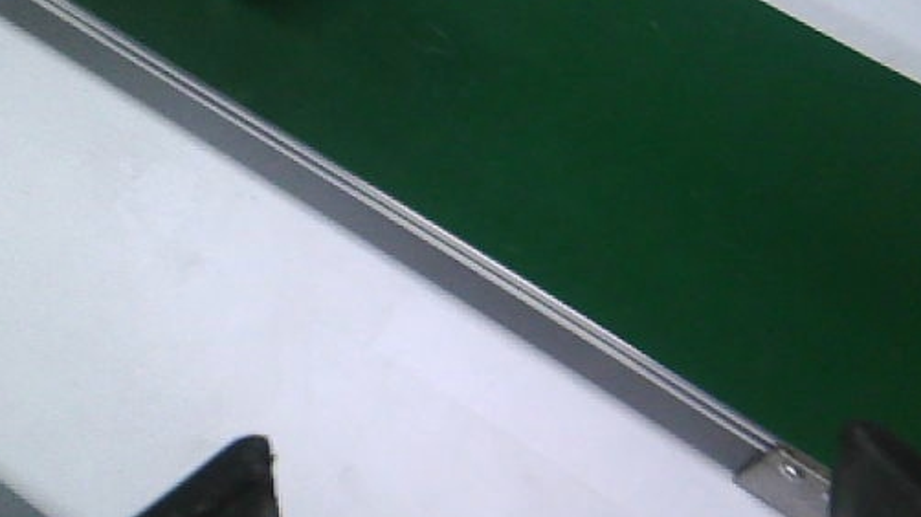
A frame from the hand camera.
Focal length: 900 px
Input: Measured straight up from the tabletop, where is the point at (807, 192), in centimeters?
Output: 7
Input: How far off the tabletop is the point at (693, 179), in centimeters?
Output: 7
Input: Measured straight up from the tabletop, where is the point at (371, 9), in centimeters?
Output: 7
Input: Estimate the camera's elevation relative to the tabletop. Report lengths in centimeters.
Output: 36
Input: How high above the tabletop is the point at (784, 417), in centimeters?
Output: 7
